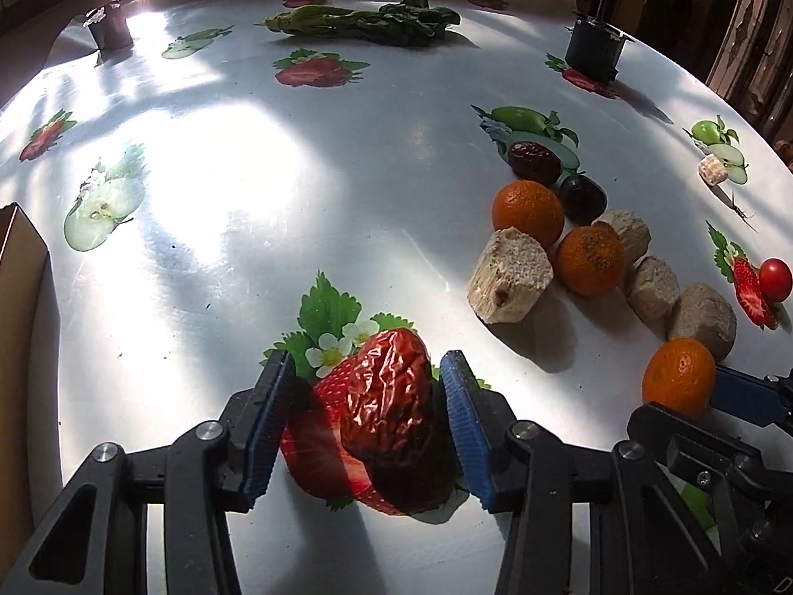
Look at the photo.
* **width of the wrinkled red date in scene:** 2.4 centimetres
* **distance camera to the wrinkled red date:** 9.3 centimetres
